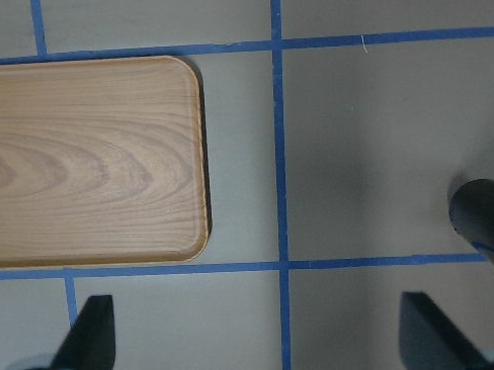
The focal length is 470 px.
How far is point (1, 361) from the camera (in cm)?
55.2
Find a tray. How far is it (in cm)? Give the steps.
Location: (67, 163)
Edge pixels: (52, 63), (63, 265)
Apparent size = √((63 - 52)² + (265 - 63)²) = 202 px
Actual size ≈ 22.4 cm
Distance = focal length × actual size / apparent size = 470 × 22.4 / 202 = 52.1 cm
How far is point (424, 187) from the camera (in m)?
0.496
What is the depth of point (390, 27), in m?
0.469
